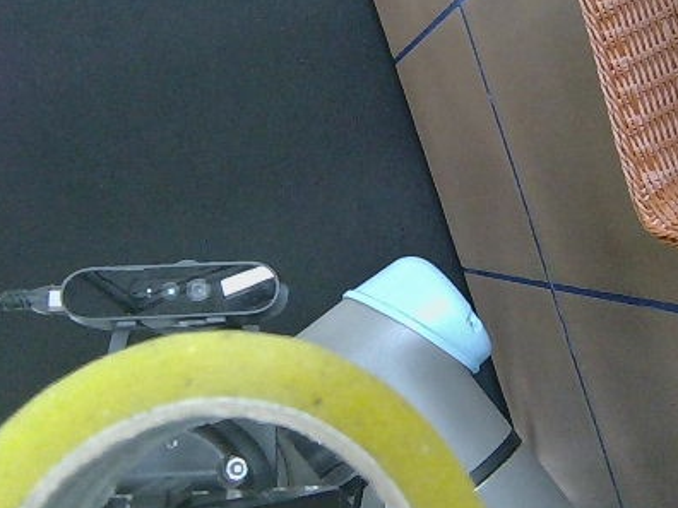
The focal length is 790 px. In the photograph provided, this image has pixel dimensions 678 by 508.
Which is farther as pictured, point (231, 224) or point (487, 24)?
point (231, 224)

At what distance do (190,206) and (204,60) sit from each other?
0.26 metres

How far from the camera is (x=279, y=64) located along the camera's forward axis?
1398 mm

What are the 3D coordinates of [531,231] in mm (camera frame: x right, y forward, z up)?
(259, 1052, 30)

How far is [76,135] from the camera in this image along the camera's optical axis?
135.5 centimetres

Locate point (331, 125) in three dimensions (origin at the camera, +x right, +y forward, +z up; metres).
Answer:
(-0.014, 1.416, 0.231)

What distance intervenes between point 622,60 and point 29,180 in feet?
3.44

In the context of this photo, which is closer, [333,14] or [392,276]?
[392,276]

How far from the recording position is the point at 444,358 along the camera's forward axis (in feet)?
1.31

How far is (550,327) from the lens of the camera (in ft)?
3.62

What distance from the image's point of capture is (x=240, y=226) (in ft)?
4.60

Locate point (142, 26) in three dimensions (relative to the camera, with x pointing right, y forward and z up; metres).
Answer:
(-0.337, 1.361, 0.392)

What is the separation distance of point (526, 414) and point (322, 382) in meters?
1.27

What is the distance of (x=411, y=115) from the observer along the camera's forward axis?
1.43m

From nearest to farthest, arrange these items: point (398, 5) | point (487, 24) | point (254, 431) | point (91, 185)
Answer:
point (254, 431), point (487, 24), point (398, 5), point (91, 185)

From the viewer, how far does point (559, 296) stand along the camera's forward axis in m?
1.04

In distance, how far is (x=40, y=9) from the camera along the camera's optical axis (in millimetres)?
1333

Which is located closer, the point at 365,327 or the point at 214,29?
the point at 365,327

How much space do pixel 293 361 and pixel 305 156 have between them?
4.167ft

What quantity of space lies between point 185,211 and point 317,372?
4.133 ft

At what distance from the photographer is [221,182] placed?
1.40m

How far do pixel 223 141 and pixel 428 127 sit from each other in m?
0.36

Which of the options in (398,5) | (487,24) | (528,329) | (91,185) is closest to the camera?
(487,24)
